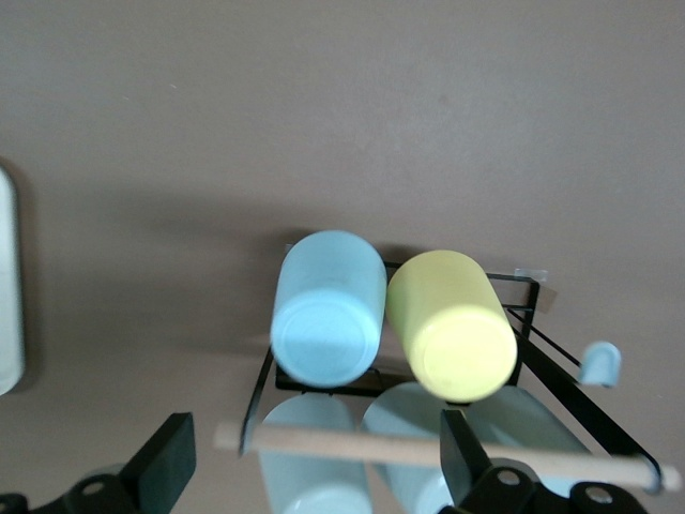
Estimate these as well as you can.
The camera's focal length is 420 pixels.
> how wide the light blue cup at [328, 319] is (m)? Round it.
~0.06 meters
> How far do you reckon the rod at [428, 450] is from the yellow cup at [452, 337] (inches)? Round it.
~2 inches
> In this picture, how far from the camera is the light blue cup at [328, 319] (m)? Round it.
~0.21 meters
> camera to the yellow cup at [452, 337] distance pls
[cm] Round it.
~22 centimeters
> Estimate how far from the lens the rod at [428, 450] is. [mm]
~208 millimeters
